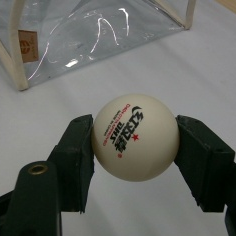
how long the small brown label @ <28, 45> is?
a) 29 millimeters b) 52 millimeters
a) 29 millimeters
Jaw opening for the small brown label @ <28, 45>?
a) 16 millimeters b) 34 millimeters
a) 16 millimeters
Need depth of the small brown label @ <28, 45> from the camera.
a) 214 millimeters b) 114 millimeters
a) 214 millimeters
